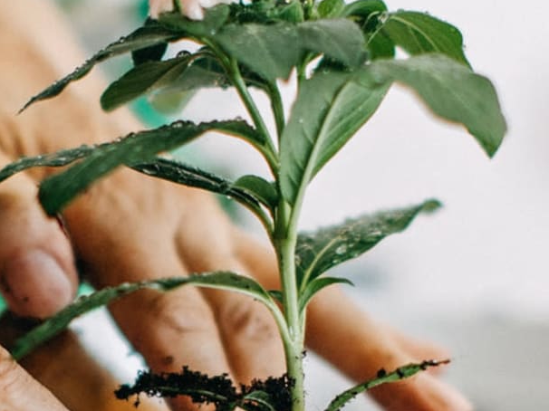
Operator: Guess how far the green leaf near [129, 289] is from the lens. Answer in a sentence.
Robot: I'd estimate 18.1 inches.
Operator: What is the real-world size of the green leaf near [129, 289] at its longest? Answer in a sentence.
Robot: I'd guess 2.7 inches.
